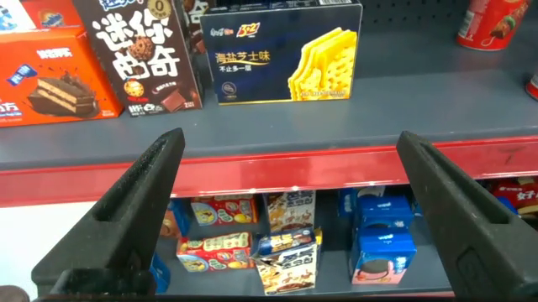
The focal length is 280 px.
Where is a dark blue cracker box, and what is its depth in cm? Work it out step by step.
Pixel: (282, 50)
Edges: (206, 54), (357, 48)
Apparent span = sqrt((357 - 206)^2 + (54 - 48)^2) = 151 px
Actual span: about 15.8 cm
Distance = focal length * actual span / apparent span = 280 * 15.8 / 151 = 29.3 cm
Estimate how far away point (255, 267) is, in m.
0.590
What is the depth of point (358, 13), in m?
0.266
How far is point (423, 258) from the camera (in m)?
0.595
